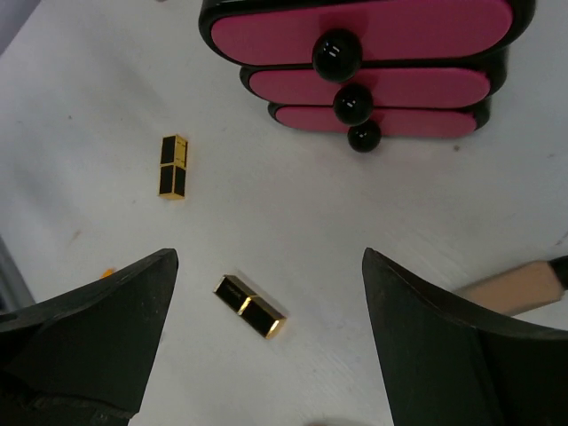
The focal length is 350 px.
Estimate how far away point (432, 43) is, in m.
0.199
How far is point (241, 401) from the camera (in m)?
0.346
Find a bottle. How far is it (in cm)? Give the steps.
Pixel: (519, 286)
Edges: (509, 270), (523, 312)
Apparent span = sqrt((523 - 509)^2 + (312 - 270)^2) = 44 px
Physical span: about 3.2 cm
Distance = focal length * physical span / apparent span = 350 * 3.2 / 44 = 25.5 cm
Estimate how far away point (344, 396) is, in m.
0.313
